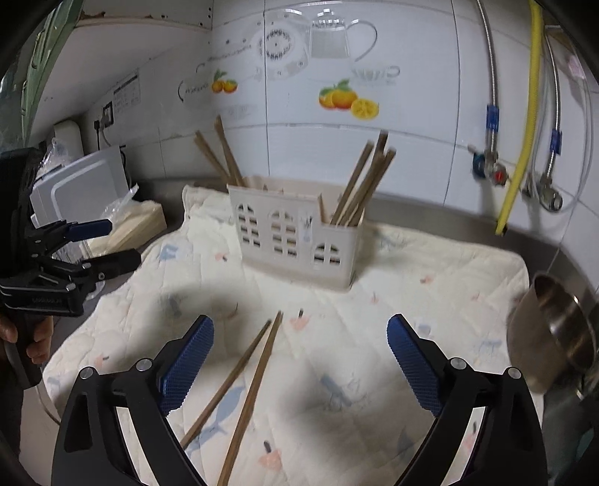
camera depth of the point at (x=247, y=251) (millimeters) = 373
the white glazed wall tiles @ (x=411, y=149) depth (millimeters) = 313
the cream quilted cloth @ (x=430, y=299) compared to the point at (x=168, y=172), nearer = cream quilted cloth @ (x=430, y=299)
